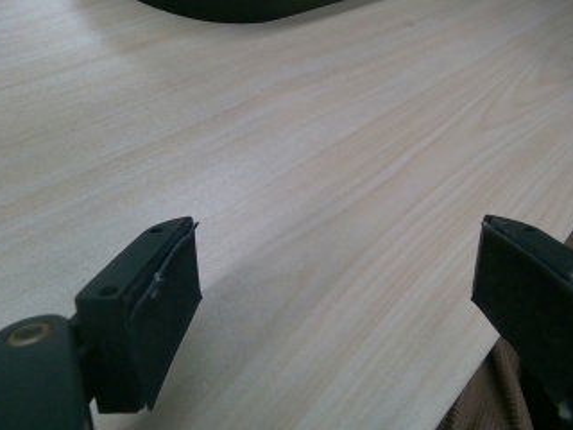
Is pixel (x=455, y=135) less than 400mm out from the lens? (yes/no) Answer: yes
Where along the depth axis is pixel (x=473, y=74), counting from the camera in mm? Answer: 236mm
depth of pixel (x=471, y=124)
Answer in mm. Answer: 213mm
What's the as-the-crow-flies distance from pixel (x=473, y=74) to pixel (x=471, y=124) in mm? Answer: 44mm
